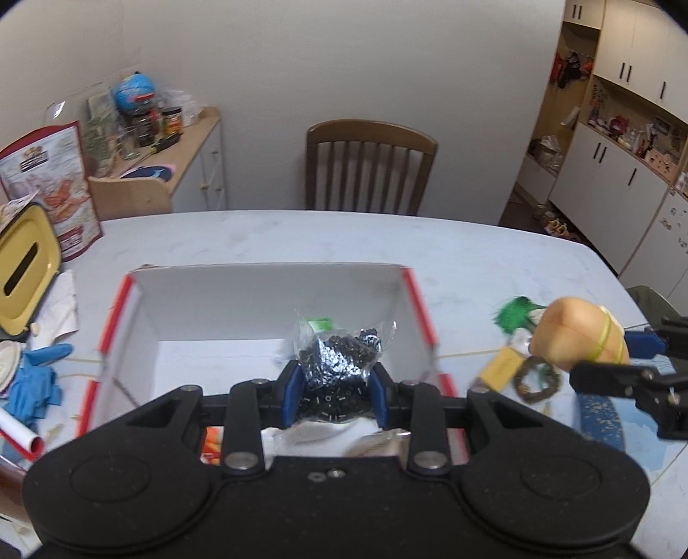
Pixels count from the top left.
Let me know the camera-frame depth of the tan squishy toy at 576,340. The tan squishy toy at 576,340 sits about 15.1cm away.
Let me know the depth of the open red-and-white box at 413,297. The open red-and-white box at 413,297 sits about 26.3cm away.
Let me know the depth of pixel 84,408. Pixel 84,408 sits about 14.8cm away.
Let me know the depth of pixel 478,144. Pixel 478,144 sits about 104.5cm away.
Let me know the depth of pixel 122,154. Pixel 122,154 sits about 58.8cm away.
